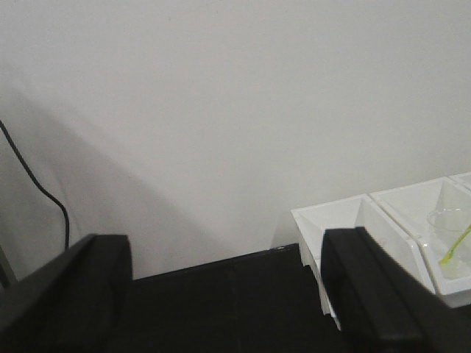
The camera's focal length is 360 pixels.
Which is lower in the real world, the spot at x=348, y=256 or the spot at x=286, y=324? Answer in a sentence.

The spot at x=286, y=324 is lower.

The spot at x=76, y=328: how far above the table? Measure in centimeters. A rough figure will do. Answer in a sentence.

Its height is 43 cm.

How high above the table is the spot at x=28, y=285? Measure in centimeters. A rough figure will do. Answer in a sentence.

Its height is 43 cm.

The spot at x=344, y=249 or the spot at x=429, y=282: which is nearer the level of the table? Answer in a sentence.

It's the spot at x=429, y=282.

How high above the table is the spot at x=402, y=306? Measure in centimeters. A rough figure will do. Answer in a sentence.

Its height is 42 cm.

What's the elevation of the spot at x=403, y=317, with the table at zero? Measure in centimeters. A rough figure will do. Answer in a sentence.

It's 42 cm up.

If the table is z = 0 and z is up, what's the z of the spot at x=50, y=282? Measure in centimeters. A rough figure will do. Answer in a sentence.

It's 43 cm up.

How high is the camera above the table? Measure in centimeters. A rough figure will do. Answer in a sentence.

The camera is at 48 cm.

